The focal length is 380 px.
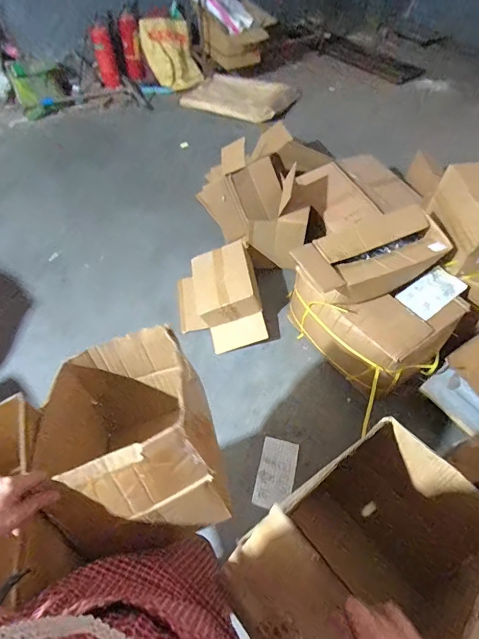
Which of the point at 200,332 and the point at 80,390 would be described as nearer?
the point at 80,390

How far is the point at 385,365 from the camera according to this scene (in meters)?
1.200

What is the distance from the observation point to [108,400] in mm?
844

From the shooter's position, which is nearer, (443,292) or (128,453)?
(128,453)

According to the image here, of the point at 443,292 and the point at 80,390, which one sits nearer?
the point at 80,390

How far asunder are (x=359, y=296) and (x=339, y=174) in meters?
0.872

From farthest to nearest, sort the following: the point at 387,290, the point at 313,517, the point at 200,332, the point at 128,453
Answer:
1. the point at 200,332
2. the point at 387,290
3. the point at 313,517
4. the point at 128,453

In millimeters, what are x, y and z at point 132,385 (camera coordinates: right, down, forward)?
(-243, 151, 855)

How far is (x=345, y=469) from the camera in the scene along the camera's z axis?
2.473 feet

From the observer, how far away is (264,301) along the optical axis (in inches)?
69.08

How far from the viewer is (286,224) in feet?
5.195

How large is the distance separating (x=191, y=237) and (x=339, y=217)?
0.861 m

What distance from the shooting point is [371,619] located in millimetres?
359

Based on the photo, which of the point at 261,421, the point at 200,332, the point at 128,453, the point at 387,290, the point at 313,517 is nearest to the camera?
the point at 128,453

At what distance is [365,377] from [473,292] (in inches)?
19.07

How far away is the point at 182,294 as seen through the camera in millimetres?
1675

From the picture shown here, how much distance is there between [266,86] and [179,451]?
8.311 ft

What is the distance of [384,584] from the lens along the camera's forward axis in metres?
0.654

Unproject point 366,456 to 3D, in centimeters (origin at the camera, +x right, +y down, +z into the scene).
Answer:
(25.1, 27.3, 74.6)

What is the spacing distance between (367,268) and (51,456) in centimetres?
102.9

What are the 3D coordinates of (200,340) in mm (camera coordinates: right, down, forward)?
(-160, 88, 1545)

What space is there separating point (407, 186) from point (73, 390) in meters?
1.721

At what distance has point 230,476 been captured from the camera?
136.2 centimetres
